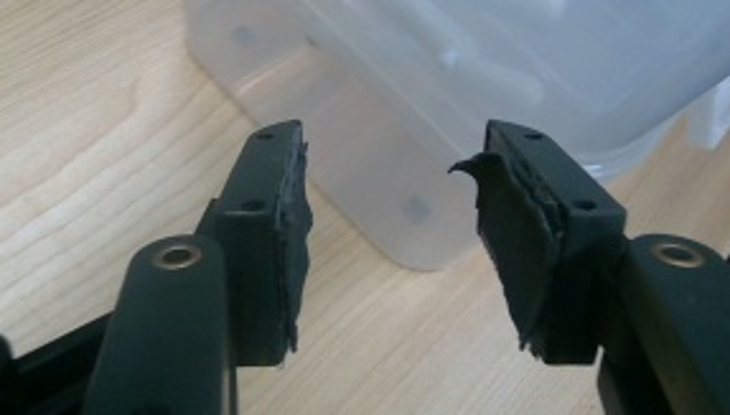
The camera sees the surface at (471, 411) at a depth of 9.1 in.
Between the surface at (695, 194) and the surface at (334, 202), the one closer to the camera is the surface at (334, 202).
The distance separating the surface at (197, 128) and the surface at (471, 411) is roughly 6.7 in.
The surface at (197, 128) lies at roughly 9.7 in from the camera.
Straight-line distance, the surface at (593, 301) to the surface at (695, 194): 10.4 in.
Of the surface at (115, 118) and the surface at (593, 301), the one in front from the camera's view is the surface at (593, 301).
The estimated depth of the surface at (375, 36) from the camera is 6.1 in.
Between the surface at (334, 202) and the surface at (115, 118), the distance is 4.1 in.
